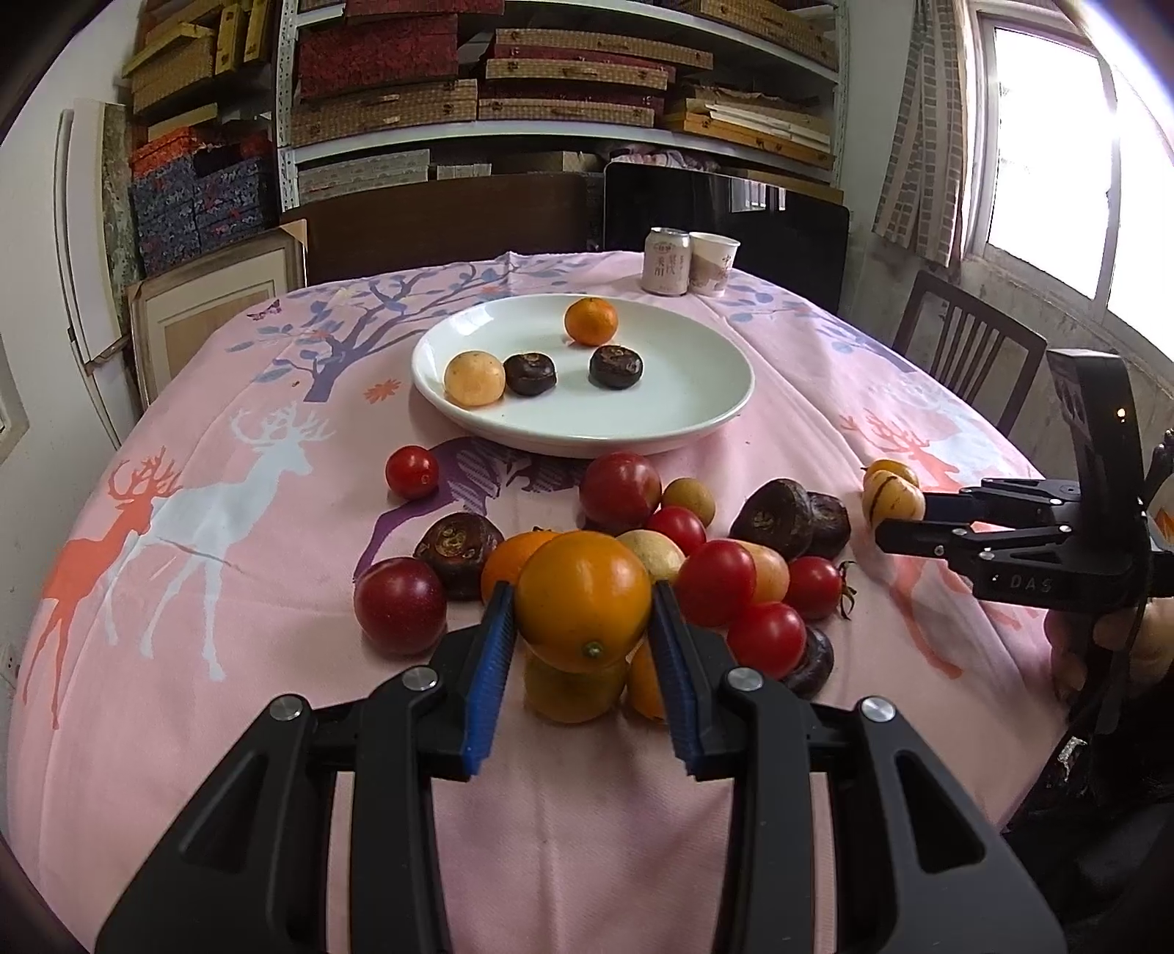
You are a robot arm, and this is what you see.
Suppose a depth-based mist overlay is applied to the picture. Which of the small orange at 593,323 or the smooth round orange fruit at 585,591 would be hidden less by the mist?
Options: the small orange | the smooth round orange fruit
the smooth round orange fruit
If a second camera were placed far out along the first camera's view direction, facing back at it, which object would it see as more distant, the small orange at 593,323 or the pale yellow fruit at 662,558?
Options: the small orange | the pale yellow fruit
the pale yellow fruit
